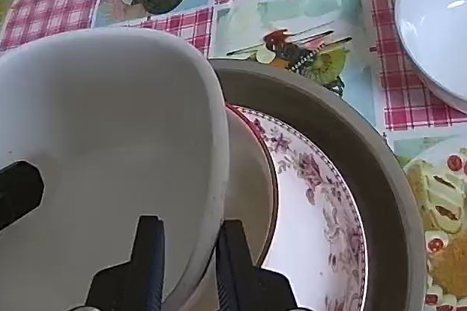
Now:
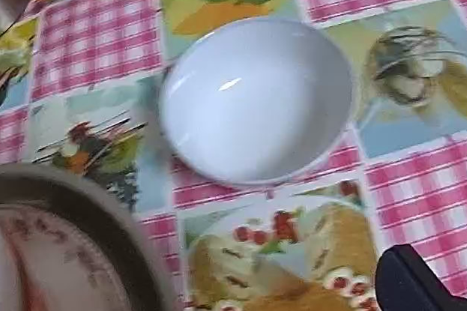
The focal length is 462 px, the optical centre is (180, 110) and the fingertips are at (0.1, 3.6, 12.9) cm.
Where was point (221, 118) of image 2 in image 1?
[443, 39]
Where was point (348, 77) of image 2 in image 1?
out of view
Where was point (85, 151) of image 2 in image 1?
[284, 59]
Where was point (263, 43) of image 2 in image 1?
out of view
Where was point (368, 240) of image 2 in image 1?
out of view
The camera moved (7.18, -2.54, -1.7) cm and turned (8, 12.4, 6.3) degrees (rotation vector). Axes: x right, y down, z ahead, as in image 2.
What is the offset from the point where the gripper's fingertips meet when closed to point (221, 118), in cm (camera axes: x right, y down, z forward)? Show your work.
In image 1: (443, 39)
Lens distortion: too large to triangulate
Estimated depth: about 29.6 cm
Right of the camera = (x - centre x) * depth / focal length = (221 - 180) * 29.6 / 462 = 2.6 cm
Down from the camera = (y - centre y) * depth / focal length = (118 - 110) * 29.6 / 462 = 0.5 cm
From the fingertips = (right, down, depth) - fingertips = (2.6, 0.5, 29.6) - (0.1, 3.6, 12.9) = (2.5, -3.1, 16.7) cm
Between the fingers? no
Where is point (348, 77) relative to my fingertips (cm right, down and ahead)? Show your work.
In image 1: out of view, so can't triangulate
Estimated depth: about 24.7 cm
Right of the camera: about 9.5 cm
Down from the camera: about -1.8 cm
From the fingertips = (right, down, depth) - fingertips = (9.5, -1.8, 24.7) - (0.1, 3.6, 12.9) = (9.4, -5.4, 11.8) cm
Between the fingers? no
